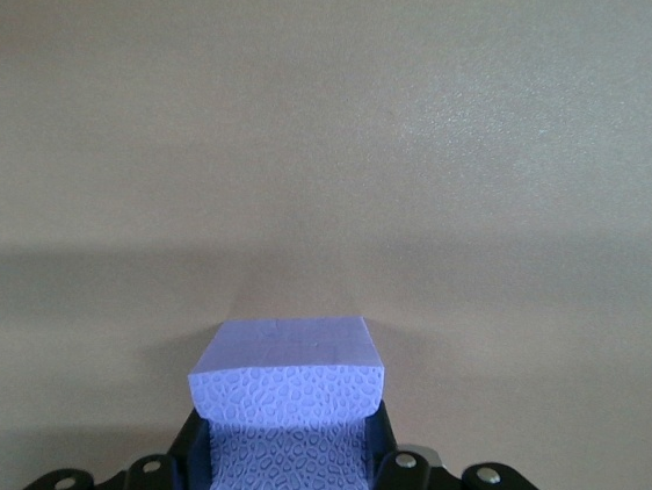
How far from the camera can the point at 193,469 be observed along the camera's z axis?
12.1 cm

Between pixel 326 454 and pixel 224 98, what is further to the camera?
pixel 224 98

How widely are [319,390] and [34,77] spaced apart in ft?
0.550

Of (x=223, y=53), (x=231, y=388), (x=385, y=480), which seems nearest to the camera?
(x=385, y=480)

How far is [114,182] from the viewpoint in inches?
7.31

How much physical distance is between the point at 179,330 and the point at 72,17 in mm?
134

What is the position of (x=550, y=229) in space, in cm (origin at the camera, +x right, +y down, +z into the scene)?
(9.7, -0.7, 19.5)

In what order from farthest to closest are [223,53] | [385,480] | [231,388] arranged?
[223,53] → [231,388] → [385,480]

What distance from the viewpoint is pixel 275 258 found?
0.192 meters

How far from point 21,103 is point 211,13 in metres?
0.086

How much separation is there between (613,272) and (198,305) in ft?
0.597

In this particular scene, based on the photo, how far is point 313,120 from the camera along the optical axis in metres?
0.186

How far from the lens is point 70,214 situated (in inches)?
7.33

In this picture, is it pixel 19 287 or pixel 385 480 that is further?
pixel 19 287

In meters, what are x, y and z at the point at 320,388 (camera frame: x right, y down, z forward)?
(-0.002, 0.043, 0.135)

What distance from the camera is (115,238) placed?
0.617ft

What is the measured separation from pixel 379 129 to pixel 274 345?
97 millimetres

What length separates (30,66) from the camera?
7.07 inches

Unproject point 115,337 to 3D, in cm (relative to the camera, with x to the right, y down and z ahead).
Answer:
(-9.2, 4.0, 19.3)

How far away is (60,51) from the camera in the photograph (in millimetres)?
179

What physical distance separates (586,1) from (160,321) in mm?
222

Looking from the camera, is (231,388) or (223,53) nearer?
(231,388)

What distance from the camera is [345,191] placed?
0.623ft
